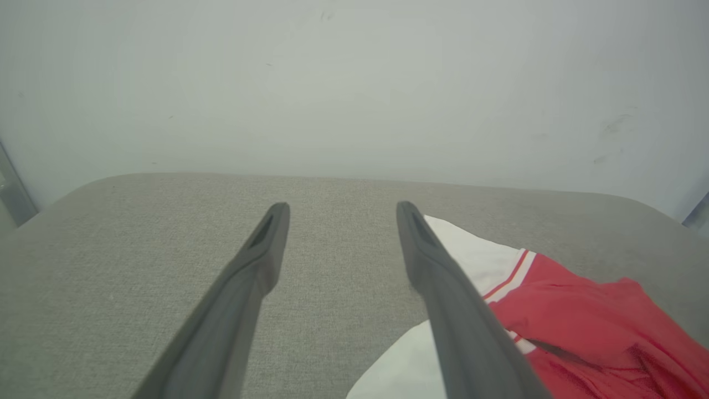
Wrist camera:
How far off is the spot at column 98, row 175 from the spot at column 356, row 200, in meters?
0.630
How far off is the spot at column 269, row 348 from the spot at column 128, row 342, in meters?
0.111
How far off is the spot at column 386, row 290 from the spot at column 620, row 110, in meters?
0.774
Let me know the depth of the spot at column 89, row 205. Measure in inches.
14.0
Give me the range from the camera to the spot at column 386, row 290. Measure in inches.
10.5
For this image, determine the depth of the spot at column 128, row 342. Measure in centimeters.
20.5
